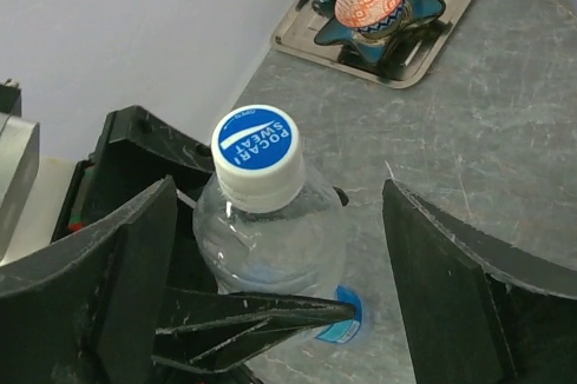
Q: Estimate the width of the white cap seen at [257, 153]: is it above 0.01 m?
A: Yes.
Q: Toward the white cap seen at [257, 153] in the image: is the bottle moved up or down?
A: up
